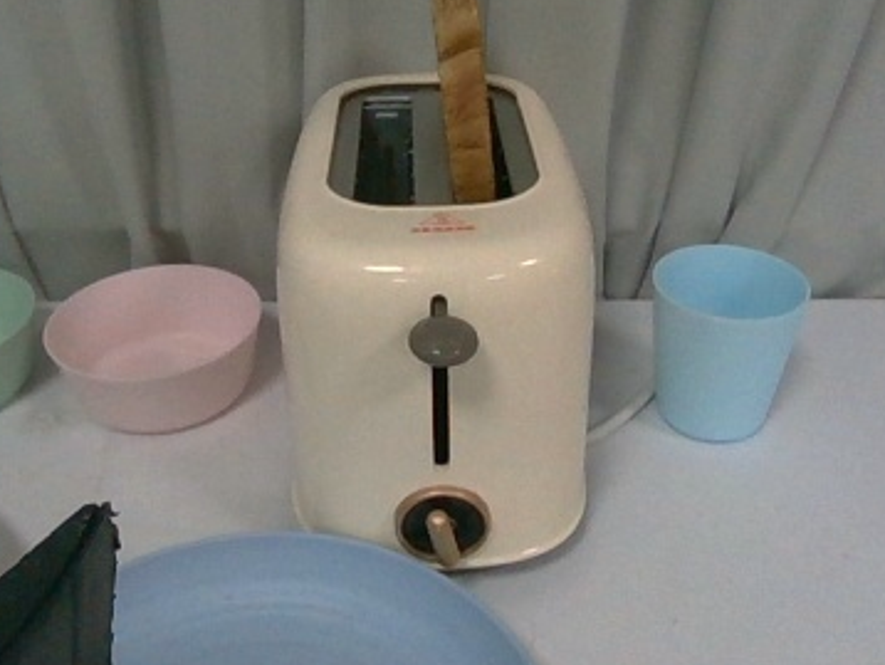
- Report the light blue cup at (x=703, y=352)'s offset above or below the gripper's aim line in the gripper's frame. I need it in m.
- down: 0.197 m
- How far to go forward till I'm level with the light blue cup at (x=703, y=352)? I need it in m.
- around 0.325 m
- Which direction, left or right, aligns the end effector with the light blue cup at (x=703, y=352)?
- right
